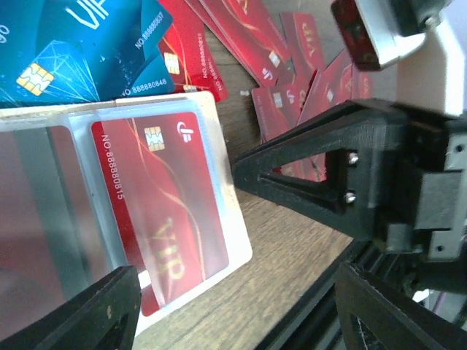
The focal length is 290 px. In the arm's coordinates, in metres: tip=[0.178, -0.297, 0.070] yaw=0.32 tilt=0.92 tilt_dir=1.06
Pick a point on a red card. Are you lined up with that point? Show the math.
Red card: pixel (164, 219)
Where the gripper would land if lowered straight down: (161, 263)
Gap right in the image ≈ 0.001 m
Gap up in the image ≈ 0.021 m
Image right, in the arm's axes = (cos(yaw), sin(yaw)) = (cos(0.32), sin(0.32)) = (0.949, 0.315)
Image up, in the arm's axes = (-sin(yaw), cos(yaw)) = (-0.315, 0.949)
Move = gap right * image right + gap up * image up = 0.001 * (0.949, 0.315) + 0.021 * (-0.315, 0.949) = (-0.006, 0.020) m
Target = tip + move = (0.178, -0.297) + (-0.006, 0.020) = (0.172, -0.277) m
Length of the move = sqrt((-0.006)^2 + 0.020^2) = 0.021 m
Lined up (within 0.02 m)? 0.021 >= 0.02, so no
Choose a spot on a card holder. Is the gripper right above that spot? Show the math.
Card holder: pixel (219, 182)
Where the gripper would land if lowered straight down: (161, 263)
Gap right in the image ≈ 0.036 m
Gap up in the image ≈ 0.041 m
Image right, in the arm's axes = (cos(yaw), sin(yaw)) = (cos(0.32), sin(0.32)) = (0.949, 0.315)
Image up, in the arm's axes = (-sin(yaw), cos(yaw)) = (-0.315, 0.949)
Move = gap right * image right + gap up * image up = 0.036 * (0.949, 0.315) + 0.041 * (-0.315, 0.949) = (0.021, 0.050) m
Target = tip + move = (0.178, -0.297) + (0.021, 0.050) = (0.199, -0.247) m
Length of the move = sqrt(0.021^2 + 0.050^2) = 0.054 m
Lined up (within 0.02 m)? 0.054 >= 0.02, so no
